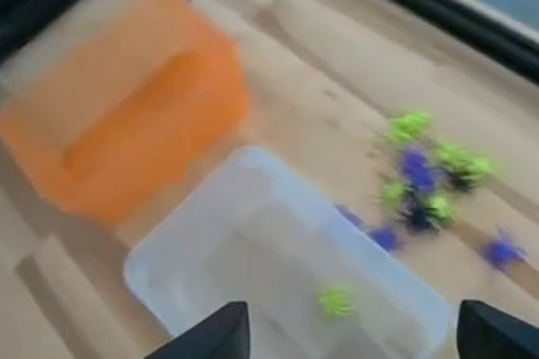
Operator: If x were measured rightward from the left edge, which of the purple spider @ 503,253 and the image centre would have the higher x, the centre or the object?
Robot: the object
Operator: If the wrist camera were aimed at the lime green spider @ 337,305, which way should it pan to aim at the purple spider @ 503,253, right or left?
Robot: right
